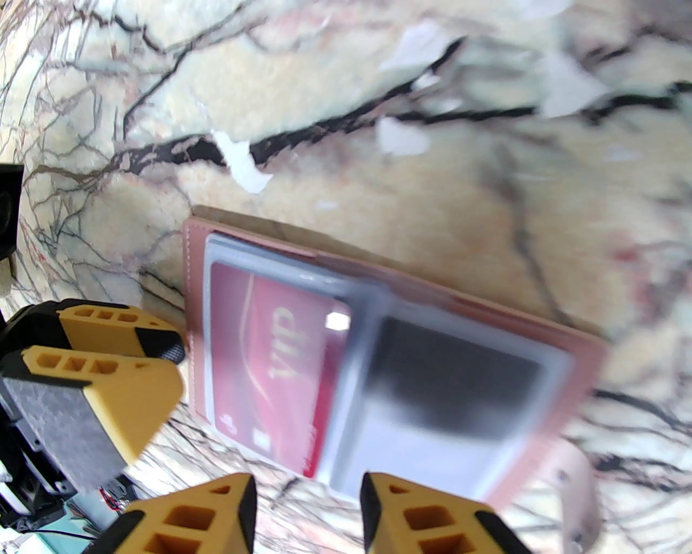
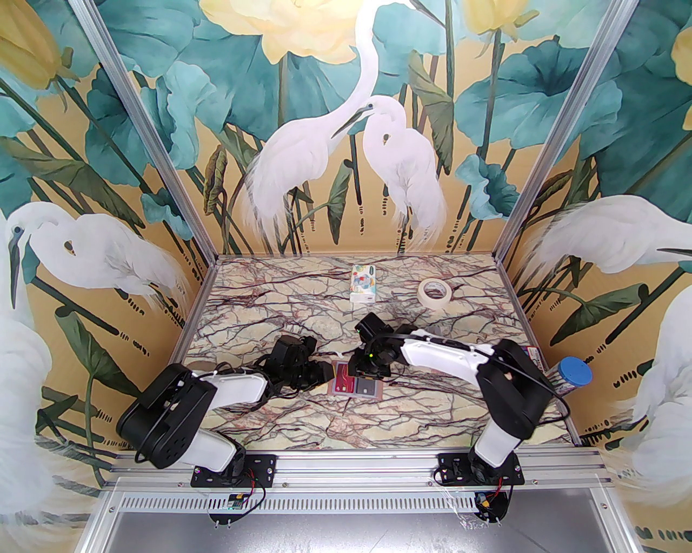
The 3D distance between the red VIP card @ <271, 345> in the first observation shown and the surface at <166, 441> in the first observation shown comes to 0.142 meters.
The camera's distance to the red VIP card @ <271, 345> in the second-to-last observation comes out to 0.124 meters.
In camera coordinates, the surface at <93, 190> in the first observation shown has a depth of 0.170 meters.
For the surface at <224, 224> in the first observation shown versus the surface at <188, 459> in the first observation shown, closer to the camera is the surface at <224, 224> in the first observation shown.
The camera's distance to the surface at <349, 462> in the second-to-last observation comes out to 0.126 meters.
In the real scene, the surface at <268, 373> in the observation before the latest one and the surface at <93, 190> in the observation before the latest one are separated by 0.141 meters, point to point.
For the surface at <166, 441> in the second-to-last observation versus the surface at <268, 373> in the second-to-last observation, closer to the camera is the surface at <268, 373> in the second-to-last observation.
